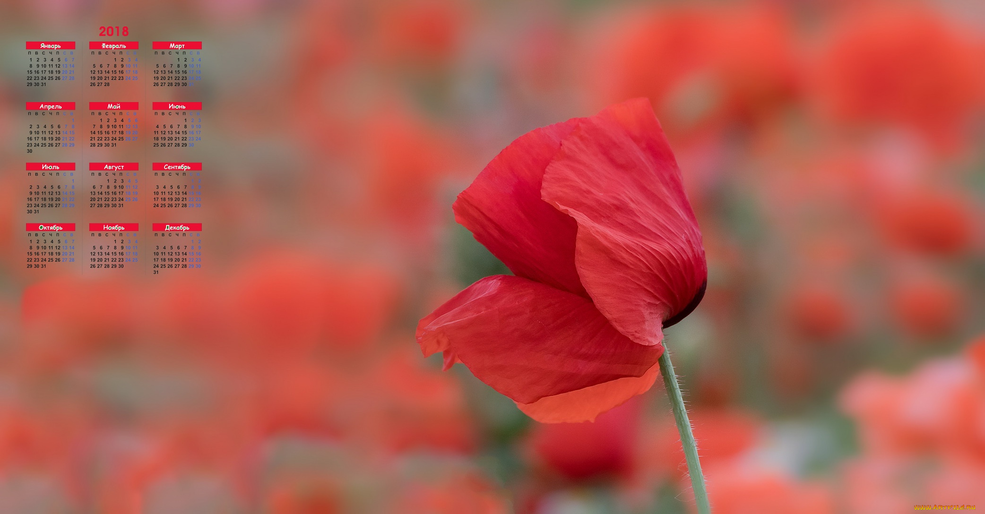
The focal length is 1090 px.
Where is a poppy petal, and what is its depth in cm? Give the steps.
Pixel: (628, 218)
Edge pixels: (601, 112), (658, 341)
Apparent size = √((658 − 601)² + (341 − 112)²) = 236 px
True size ≈ 4.3 cm
Distance = focal length × true size ÷ apparent size = 1090 × 4.3 ÷ 236 = 19.9 cm
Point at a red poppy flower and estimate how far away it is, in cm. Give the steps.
Pixel: (576, 267)
Edge pixels: (523, 409), (638, 98)
Apparent size = √((638 − 523)² + (409 − 98)²) = 332 px
True size ≈ 6.0 cm
Distance = focal length × true size ÷ apparent size = 1090 × 6.0 ÷ 332 = 19.7 cm
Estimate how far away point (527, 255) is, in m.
0.20
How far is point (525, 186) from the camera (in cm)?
19.8
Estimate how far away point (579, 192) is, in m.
0.19
